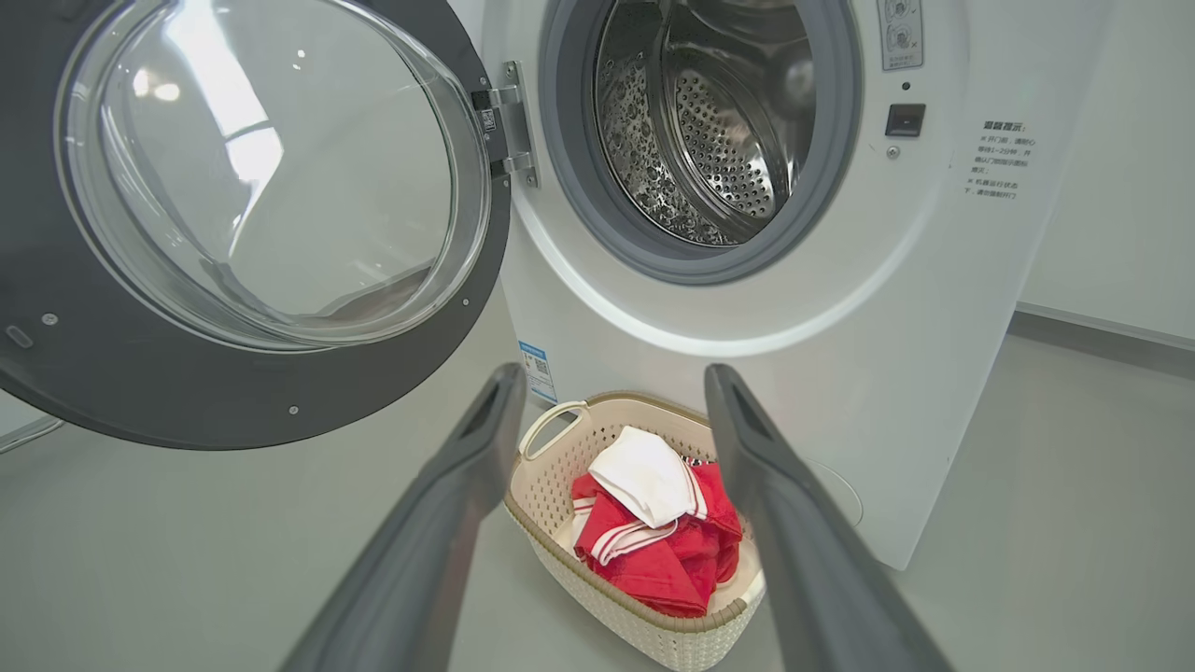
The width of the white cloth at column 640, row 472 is 0.117 metres.
